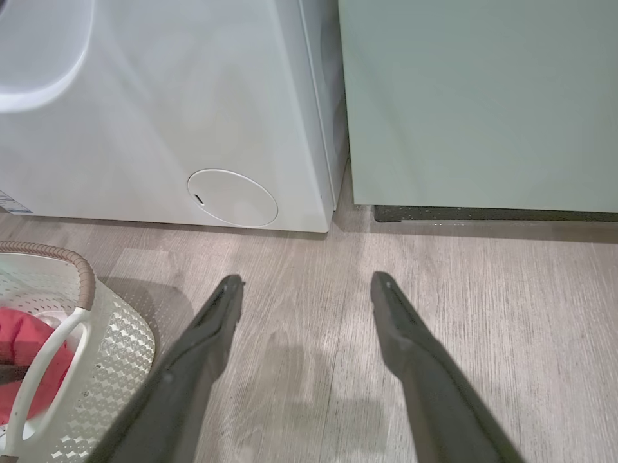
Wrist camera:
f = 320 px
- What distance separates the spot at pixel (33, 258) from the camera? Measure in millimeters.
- approx. 327 millimeters
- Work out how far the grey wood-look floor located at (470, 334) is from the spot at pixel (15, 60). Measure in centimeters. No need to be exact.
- approx. 54 centimeters
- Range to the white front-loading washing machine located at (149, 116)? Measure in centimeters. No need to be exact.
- approx. 29 centimeters
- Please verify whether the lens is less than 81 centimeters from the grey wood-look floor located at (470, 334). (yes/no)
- yes
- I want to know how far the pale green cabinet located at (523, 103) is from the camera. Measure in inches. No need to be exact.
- approx. 9 inches
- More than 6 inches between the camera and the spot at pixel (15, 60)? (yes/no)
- yes
